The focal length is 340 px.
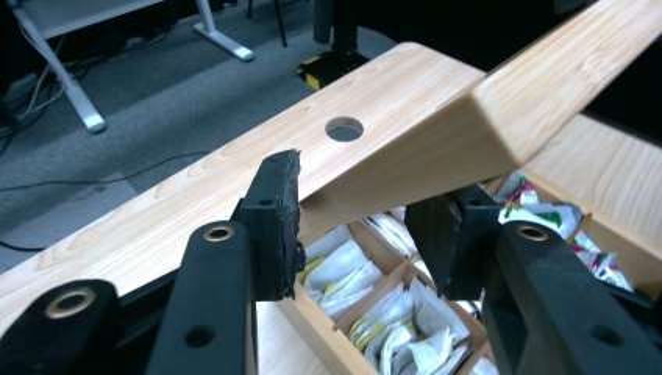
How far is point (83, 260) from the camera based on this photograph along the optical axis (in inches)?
12.78

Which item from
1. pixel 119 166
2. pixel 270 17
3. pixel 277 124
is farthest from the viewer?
pixel 270 17

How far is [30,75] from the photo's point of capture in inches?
63.83

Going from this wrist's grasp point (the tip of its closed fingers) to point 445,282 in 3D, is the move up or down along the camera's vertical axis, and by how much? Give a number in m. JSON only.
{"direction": "down", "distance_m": 0.022}

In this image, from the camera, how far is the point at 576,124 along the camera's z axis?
0.45 meters

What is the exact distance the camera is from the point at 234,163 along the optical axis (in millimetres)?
406

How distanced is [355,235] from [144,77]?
71.06 inches

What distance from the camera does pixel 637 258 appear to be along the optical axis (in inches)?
9.96

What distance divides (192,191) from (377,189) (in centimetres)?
33.8

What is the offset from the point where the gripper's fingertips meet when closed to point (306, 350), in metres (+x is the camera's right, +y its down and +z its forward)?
(-0.029, 0.130, 0.161)

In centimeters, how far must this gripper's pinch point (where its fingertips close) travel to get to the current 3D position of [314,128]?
34.3

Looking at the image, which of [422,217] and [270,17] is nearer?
[422,217]

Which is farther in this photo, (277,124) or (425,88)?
(425,88)

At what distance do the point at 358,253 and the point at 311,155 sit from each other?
173 mm

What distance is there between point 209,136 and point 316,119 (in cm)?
108.6

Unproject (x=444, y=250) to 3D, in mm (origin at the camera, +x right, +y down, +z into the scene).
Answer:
(29, 16, 87)

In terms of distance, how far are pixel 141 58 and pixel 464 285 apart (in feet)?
6.99

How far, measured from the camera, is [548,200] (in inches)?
11.12

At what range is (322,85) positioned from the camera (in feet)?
5.04

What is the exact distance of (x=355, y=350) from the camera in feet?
0.67

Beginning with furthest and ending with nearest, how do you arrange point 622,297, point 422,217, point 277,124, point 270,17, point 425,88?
point 270,17, point 425,88, point 277,124, point 422,217, point 622,297

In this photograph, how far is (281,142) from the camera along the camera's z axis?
1.402 ft

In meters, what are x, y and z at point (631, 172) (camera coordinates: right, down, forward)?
(0.351, -0.018, 0.392)

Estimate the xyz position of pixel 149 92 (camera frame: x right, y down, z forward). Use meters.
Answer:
(-0.868, -0.453, 1.609)

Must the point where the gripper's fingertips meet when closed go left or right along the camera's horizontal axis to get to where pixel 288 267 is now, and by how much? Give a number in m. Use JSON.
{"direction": "left", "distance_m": 0.021}

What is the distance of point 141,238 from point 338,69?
140.1 cm

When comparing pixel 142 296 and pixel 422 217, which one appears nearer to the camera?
pixel 142 296
